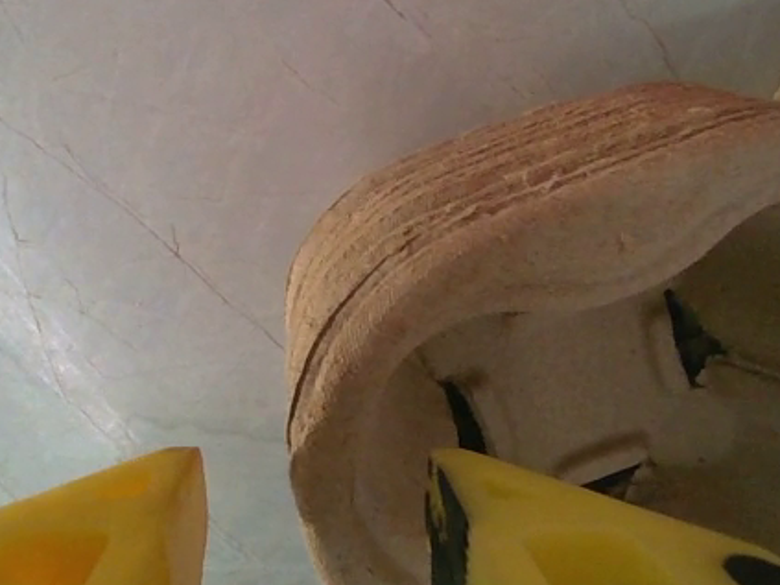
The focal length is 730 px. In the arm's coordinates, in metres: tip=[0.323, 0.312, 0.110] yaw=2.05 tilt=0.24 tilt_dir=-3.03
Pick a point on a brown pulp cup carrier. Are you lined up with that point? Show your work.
Brown pulp cup carrier: at (642, 279)
Spot straight below the gripper: (316, 483)
Error right in the image ≈ 0.043 m
Error up in the image ≈ 0.025 m
Image right, in the arm's axes = (cos(yaw), sin(yaw)) = (cos(2.05), sin(2.05)) = (-0.461, 0.887)
Image up, in the arm's axes = (-sin(yaw), cos(yaw)) = (-0.887, -0.461)
Move = error right × image right + error up × image up = 0.043 × (-0.461, 0.887) + 0.025 × (-0.887, -0.461) = (-0.042, 0.027) m
New position = tip + move = (0.323, 0.312) + (-0.042, 0.027) = (0.281, 0.339) m
Length of the move = √((-0.042)² + 0.027²) = 0.050 m
Lined up (within 0.02 m)? 0.050 ≥ 0.02, so no
